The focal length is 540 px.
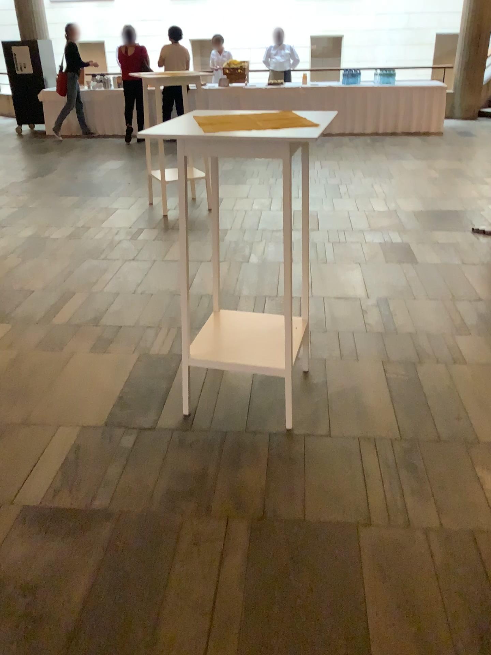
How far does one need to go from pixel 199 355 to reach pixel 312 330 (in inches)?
36.7

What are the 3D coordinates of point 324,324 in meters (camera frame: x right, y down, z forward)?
(0.45, 0.00, 3.11)

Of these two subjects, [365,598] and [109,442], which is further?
[109,442]

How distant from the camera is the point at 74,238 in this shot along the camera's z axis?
4.52 metres

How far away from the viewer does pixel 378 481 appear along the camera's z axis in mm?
2023

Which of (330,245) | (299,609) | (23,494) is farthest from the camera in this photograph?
(330,245)

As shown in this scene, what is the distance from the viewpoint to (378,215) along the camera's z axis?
194 inches

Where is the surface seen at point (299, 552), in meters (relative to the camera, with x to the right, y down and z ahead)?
(0.17, 0.73, 1.74)

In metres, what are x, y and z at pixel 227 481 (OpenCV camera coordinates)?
(-0.07, 0.58, 2.04)

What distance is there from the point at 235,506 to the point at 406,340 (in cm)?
147

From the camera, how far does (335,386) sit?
2566mm

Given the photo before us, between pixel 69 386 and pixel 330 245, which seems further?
pixel 330 245

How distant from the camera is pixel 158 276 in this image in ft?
12.3

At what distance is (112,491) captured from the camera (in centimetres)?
200

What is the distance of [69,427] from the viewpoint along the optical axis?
7.70 feet

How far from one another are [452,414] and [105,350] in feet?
5.76

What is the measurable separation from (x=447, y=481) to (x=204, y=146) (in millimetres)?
1488

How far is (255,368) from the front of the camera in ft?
7.31

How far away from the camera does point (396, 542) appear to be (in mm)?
1773

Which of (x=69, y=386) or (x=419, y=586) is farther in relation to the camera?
(x=69, y=386)

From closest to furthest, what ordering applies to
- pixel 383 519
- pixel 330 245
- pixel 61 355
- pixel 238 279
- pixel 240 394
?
pixel 383 519
pixel 240 394
pixel 61 355
pixel 238 279
pixel 330 245

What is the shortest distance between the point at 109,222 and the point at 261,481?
3432 millimetres

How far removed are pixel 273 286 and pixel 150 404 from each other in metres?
1.42
